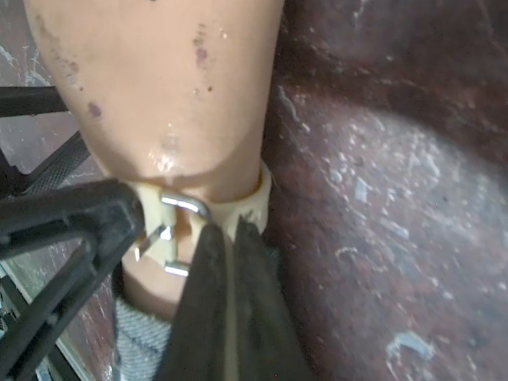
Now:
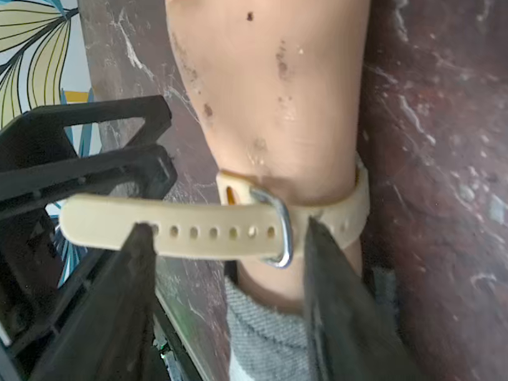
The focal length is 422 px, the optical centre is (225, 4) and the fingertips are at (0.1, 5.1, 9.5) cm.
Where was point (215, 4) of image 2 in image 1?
out of view
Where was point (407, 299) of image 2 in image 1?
[282, 274]
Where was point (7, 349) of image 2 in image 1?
out of view
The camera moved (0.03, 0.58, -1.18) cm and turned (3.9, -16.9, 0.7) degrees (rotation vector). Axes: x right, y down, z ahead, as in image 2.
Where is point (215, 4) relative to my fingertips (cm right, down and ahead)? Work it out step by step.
In image 1: out of view, so can't triangulate
Estimated depth ≈ 14.7 cm
Right of the camera = (x - centre x) · depth / focal length = (215 - 225) · 14.7 / 422 = -0.3 cm
Down from the camera = (y - centre y) · depth / focal length = (4 - 4) · 14.7 / 422 = 0.0 cm
Offset = (right, down, depth) - fingertips = (-0.3, 0.0, 14.7) - (0.1, 5.1, 9.5) = (-0.4, -5.1, 5.2) cm
Is that point where the fingertips would close? no
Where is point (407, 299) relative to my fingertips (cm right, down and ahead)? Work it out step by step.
In image 1: (282, 274)
Lens distortion: small
Without the rotation = (282, 274) rotated by (-3.9, 16.9, -0.7) degrees = (429, 343)
Disparity in y = 343 - 299 = 44 px
Pixels from centre = 343 - 4 = 339 px
Depth = (focal length · move down - pixels from centre · move ahead) / disparity = (422 · 0.58 - 339 · (-1.18)) / 44 = (244.76 - (-400.02)) / 44 = 644.78 / 44 = 14.7 cm
Right of the camera ≈ 6.4 cm
Down from the camera ≈ 9.6 cm
Offset = (right, down, depth) - fingertips = (6.4, 9.6, 14.7) - (0.1, 5.1, 9.5) = (6.3, 4.5, 5.2) cm
Is that point where the fingertips would close? no
